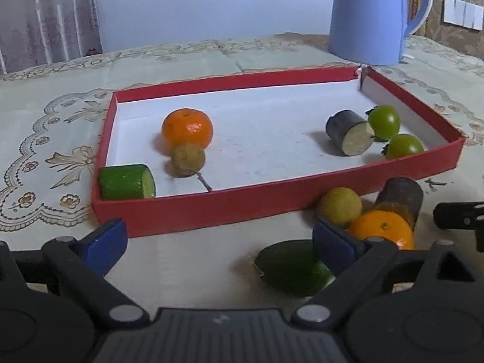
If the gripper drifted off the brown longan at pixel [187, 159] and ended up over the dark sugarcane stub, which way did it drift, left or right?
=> right
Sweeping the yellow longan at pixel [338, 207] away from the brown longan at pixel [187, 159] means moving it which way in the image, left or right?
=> right
